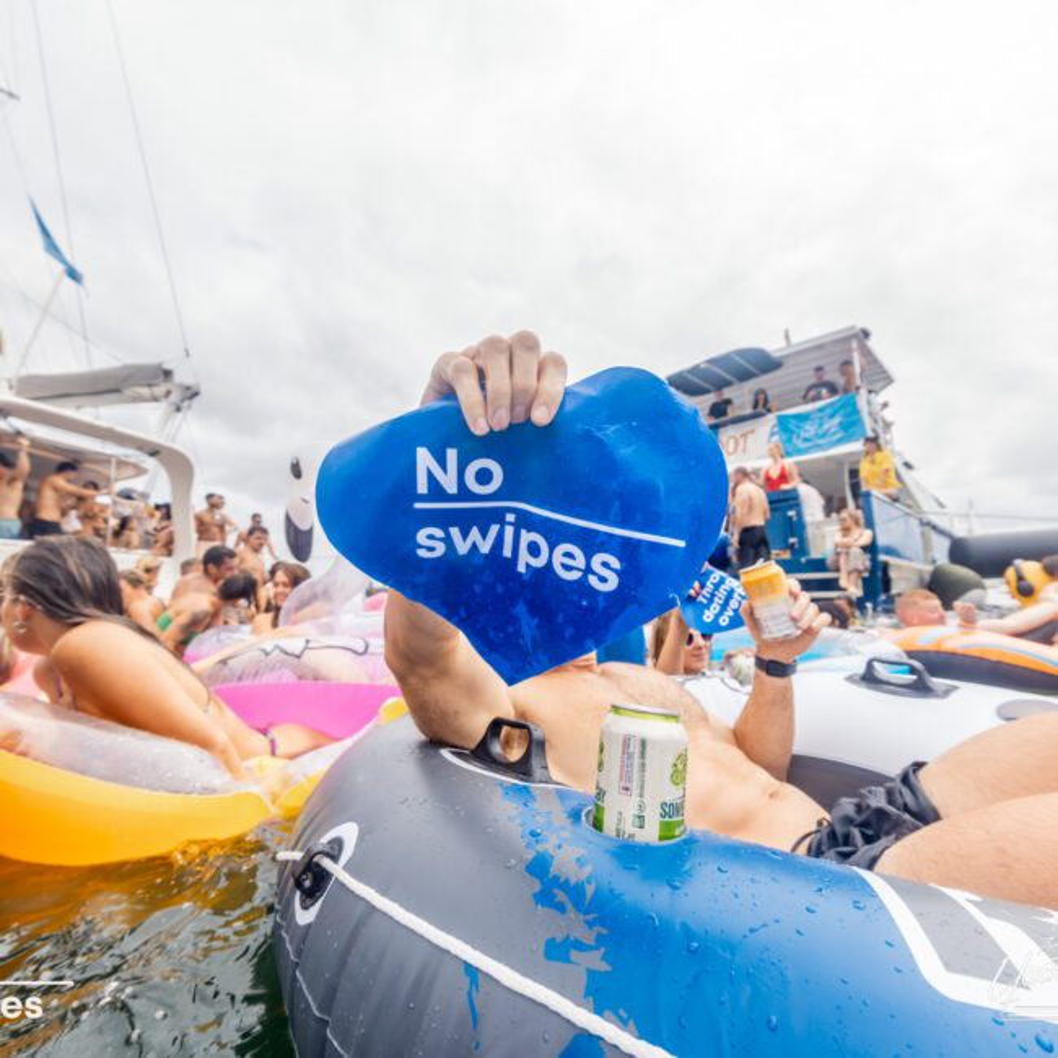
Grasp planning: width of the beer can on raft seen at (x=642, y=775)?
6.7 centimetres

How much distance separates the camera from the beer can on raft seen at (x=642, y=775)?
53.3 centimetres

